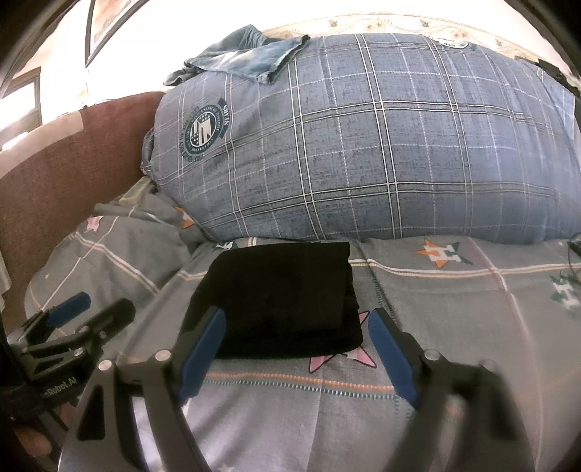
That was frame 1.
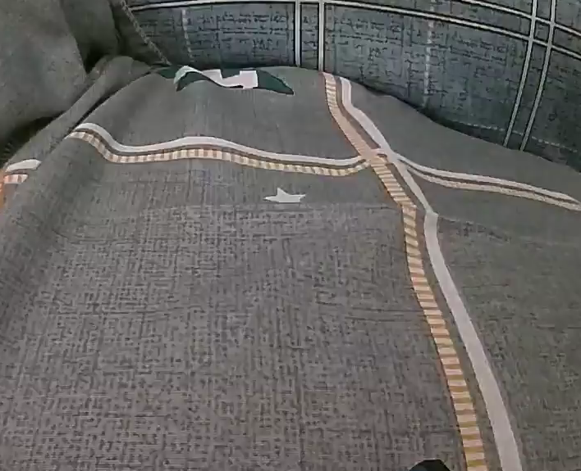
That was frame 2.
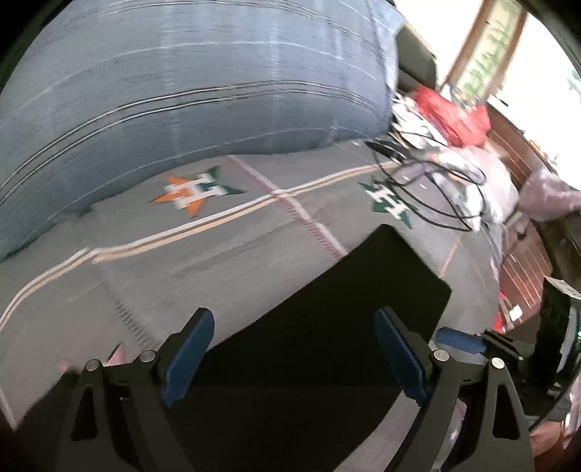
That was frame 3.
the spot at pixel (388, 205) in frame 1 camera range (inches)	15
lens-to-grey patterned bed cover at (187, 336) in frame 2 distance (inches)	5
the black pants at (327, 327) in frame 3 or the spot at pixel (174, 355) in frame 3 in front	spot at pixel (174, 355) in frame 3
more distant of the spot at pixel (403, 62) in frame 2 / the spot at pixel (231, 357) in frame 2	spot at pixel (403, 62) in frame 2
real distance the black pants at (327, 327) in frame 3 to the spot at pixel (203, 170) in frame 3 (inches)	9
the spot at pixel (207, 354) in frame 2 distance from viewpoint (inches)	5
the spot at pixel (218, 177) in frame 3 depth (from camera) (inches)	10
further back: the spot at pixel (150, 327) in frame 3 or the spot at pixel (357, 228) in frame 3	spot at pixel (357, 228) in frame 3
